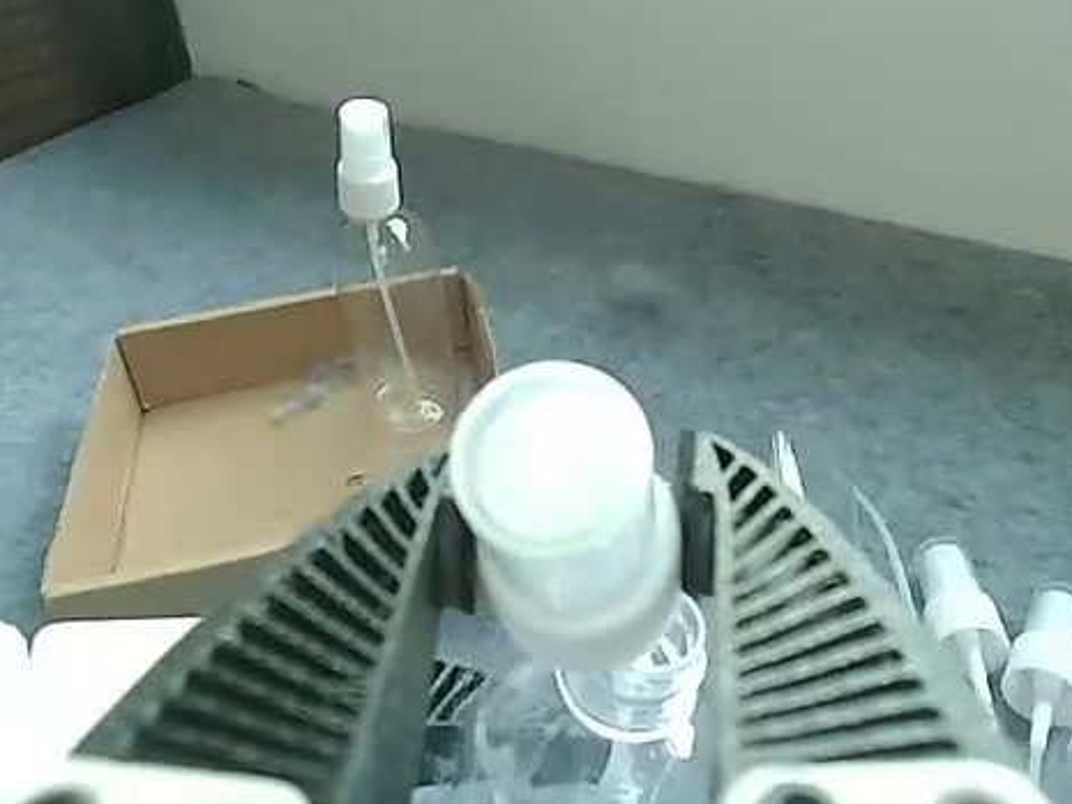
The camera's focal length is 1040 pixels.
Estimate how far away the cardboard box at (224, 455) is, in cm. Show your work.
True size ≈ 11.7 cm
Edges: (73, 471), (387, 439)
Apparent size = √((387 − 73)² + (471 − 439)²) = 316 px
Depth = focal length × true size ÷ apparent size = 1040 × 11.7 ÷ 316 = 38.5 cm
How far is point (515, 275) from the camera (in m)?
0.533
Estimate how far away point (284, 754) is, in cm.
8.0
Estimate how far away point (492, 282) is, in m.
0.530
